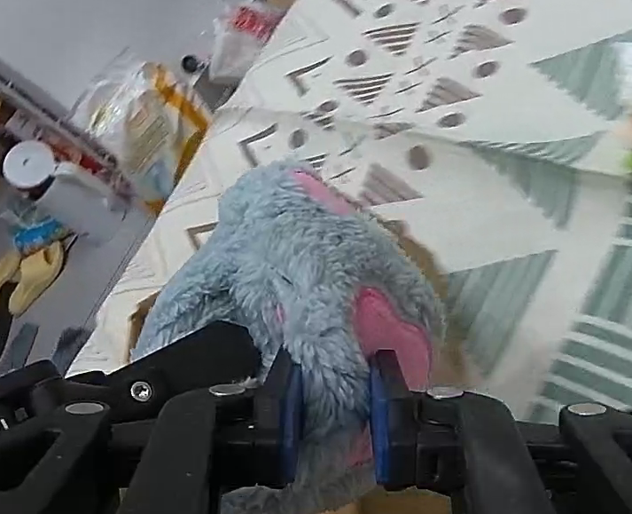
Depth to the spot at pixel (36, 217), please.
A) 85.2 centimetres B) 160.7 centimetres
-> B) 160.7 centimetres
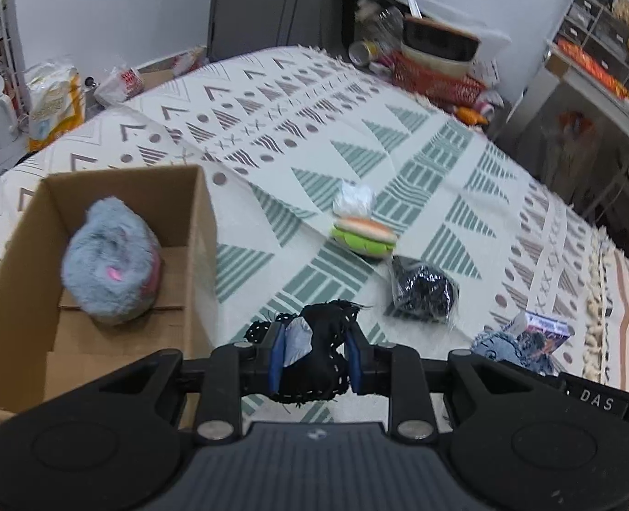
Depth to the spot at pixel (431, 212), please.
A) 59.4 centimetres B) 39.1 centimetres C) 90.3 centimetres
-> B) 39.1 centimetres
